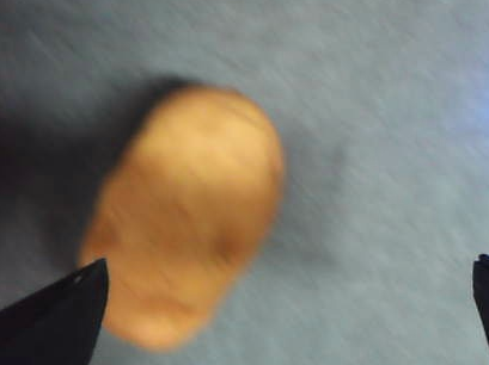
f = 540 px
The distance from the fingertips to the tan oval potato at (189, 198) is 59 millimetres.
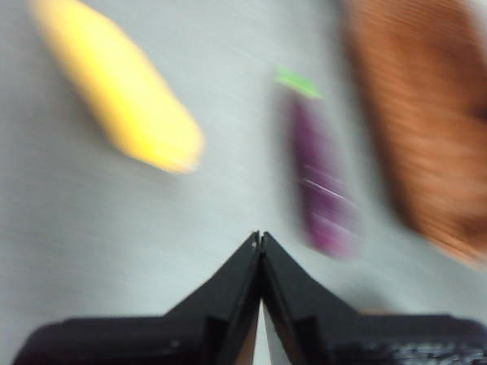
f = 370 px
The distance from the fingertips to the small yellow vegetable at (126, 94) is 179 millimetres.
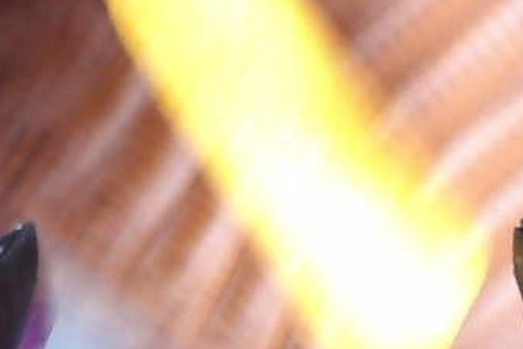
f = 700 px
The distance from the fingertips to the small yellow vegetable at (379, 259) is 111 millimetres.
